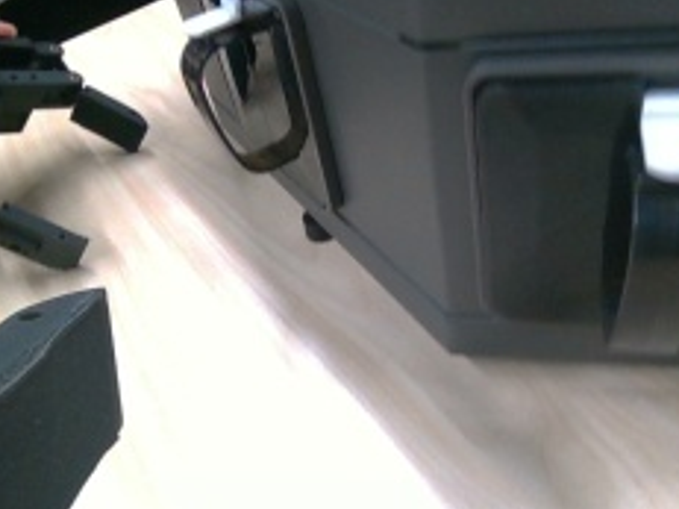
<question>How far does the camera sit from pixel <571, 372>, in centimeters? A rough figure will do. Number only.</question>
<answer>21</answer>
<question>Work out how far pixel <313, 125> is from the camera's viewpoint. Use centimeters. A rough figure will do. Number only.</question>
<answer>21</answer>
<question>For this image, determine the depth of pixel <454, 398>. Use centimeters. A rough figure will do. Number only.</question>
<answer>21</answer>
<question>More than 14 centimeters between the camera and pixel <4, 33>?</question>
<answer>Yes</answer>
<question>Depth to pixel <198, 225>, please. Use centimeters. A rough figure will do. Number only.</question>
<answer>31</answer>
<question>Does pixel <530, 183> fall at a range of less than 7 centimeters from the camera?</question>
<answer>No</answer>
